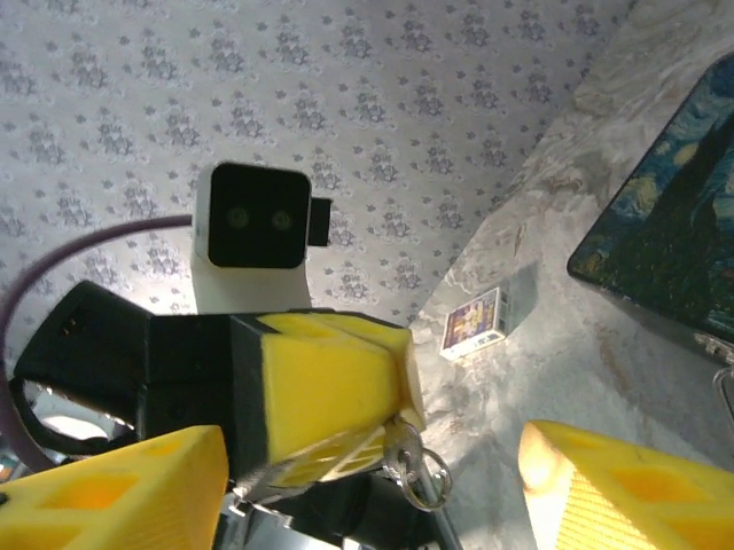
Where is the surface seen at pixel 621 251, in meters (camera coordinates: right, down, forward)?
(0.159, -0.015, 0.279)

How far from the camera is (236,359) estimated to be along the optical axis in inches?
5.63

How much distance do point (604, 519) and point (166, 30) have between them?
2.251ft

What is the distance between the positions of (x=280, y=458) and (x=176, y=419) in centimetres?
6.1

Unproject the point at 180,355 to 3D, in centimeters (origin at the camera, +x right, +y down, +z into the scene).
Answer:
(-6.6, 2.8, 15.7)

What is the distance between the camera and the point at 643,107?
0.478 meters

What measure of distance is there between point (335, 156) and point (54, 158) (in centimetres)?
37.4

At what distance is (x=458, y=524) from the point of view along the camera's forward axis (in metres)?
0.392

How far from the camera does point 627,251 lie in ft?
0.902

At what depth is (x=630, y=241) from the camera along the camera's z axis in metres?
0.278

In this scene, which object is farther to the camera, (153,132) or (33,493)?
(153,132)

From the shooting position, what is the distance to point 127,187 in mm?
610

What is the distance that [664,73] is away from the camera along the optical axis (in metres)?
0.477

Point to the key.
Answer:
(396,449)

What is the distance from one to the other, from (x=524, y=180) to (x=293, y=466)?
0.583 meters

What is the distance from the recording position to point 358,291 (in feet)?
2.305

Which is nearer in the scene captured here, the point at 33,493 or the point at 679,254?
the point at 33,493

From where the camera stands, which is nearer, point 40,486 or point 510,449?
point 40,486
